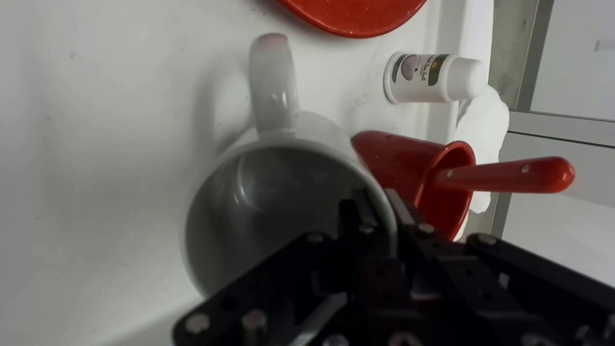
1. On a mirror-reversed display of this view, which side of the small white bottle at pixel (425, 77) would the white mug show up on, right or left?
right
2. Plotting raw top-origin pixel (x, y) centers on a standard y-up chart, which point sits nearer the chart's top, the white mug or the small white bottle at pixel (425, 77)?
the white mug
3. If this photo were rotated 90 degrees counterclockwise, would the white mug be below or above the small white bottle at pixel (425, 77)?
below
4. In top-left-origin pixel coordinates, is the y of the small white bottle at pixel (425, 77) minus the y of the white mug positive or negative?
negative
